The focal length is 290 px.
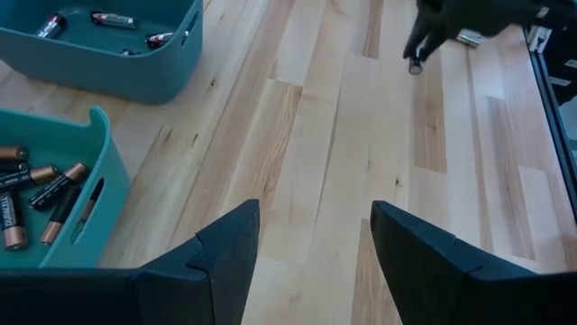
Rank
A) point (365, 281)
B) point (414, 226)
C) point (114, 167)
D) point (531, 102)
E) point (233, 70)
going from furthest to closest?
point (531, 102) > point (233, 70) > point (365, 281) > point (114, 167) > point (414, 226)

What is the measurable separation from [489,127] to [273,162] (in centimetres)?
27.6

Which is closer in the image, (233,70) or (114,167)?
(114,167)

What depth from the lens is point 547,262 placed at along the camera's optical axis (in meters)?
0.286

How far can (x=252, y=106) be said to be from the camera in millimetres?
330

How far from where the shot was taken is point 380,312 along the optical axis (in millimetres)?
246

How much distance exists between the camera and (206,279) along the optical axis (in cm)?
5.7

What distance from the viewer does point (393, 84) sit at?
37.5 cm

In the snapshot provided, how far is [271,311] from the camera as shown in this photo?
236 mm

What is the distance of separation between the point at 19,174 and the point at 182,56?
0.573 feet

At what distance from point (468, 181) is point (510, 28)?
32.9 cm

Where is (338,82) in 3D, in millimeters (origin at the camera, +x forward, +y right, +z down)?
(364, 60, -104)

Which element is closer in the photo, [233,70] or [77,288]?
[77,288]

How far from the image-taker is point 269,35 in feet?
1.275

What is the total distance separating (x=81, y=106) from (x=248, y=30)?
0.218 meters

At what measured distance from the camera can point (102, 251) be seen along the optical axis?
234mm

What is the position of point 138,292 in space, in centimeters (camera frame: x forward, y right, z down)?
(3.6, -1.9, 1.6)

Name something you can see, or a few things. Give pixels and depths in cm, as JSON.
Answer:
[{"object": "binned batteries", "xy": [36, 195], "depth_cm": 24.0}]
